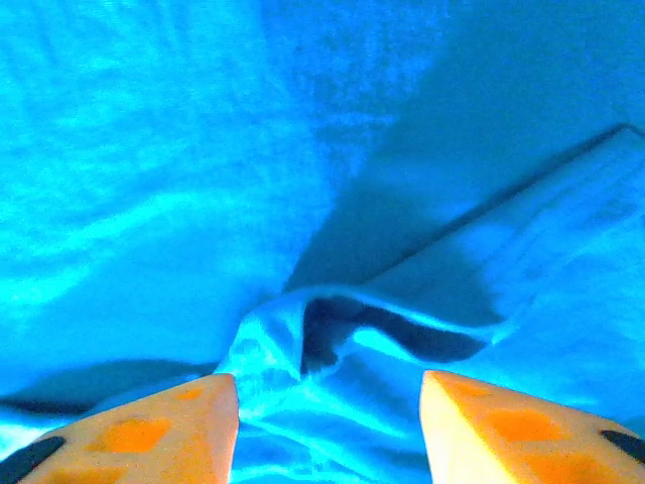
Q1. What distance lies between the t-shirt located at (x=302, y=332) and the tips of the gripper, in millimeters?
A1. ~44 millimetres.

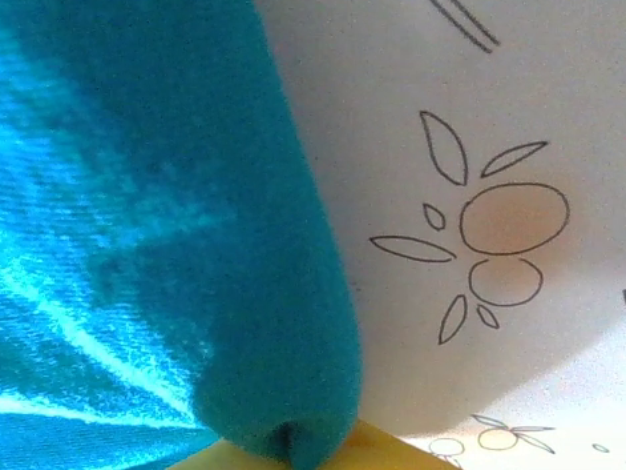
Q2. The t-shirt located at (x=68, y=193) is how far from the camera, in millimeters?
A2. ~62 millimetres.

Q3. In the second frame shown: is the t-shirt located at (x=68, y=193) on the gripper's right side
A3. Nope.

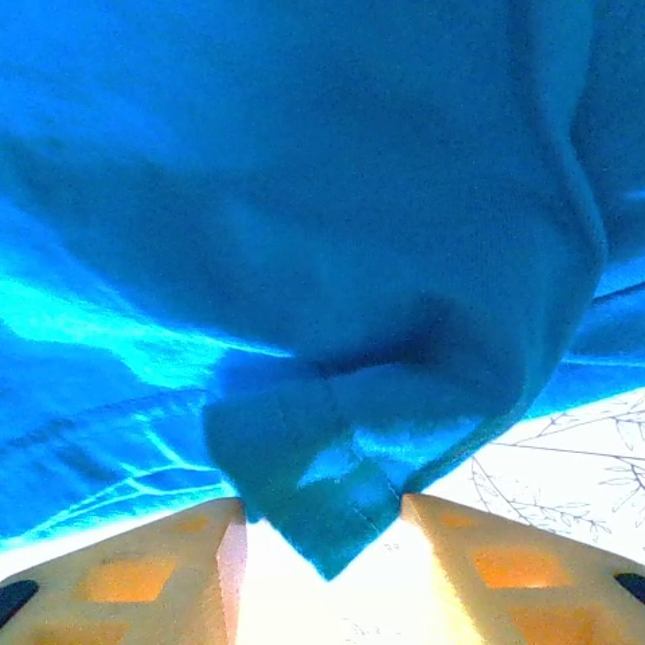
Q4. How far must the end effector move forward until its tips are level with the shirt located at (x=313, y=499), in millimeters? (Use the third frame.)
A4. ~13 millimetres.

